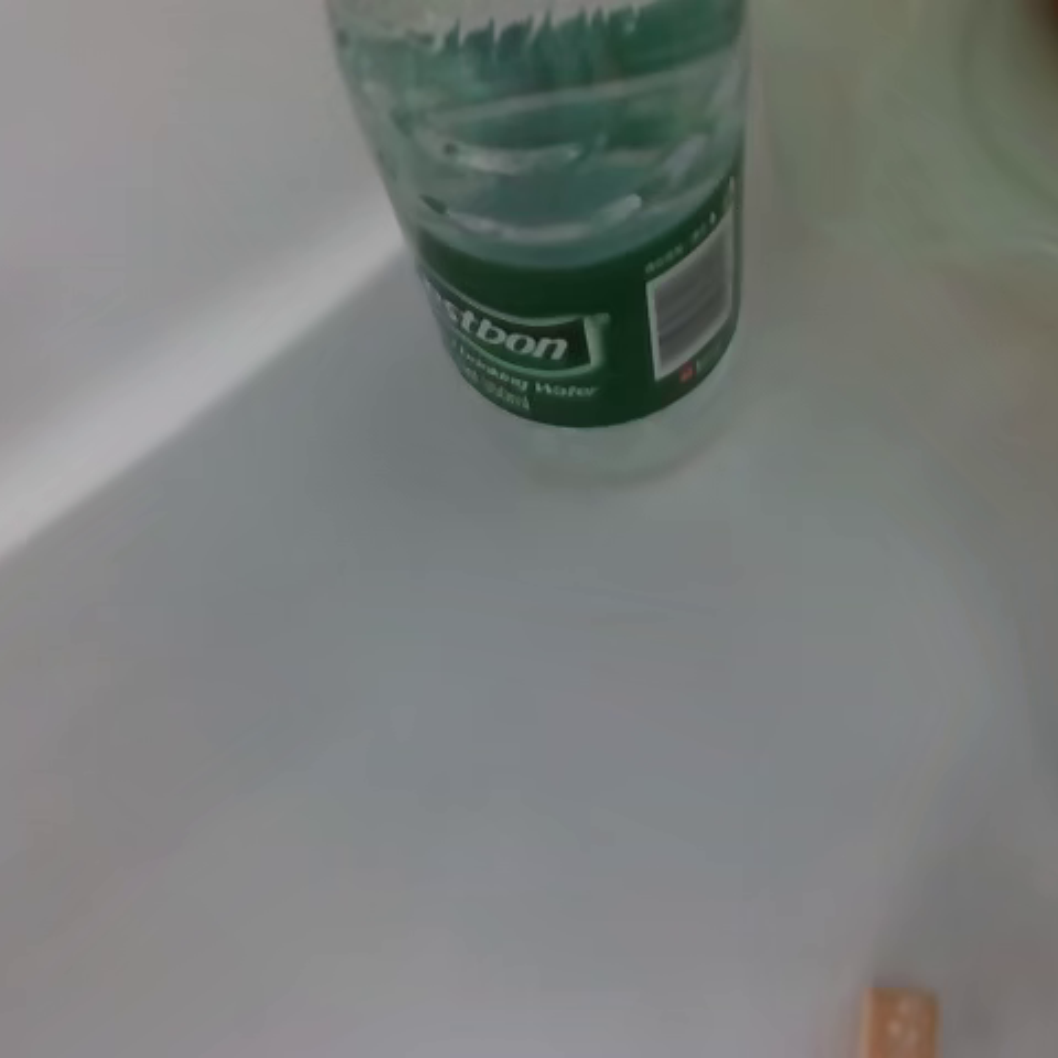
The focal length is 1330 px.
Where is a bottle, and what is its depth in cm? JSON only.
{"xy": [554, 142], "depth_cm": 18.3}
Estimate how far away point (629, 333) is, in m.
0.223
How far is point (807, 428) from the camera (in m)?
0.276
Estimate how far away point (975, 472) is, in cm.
26.9
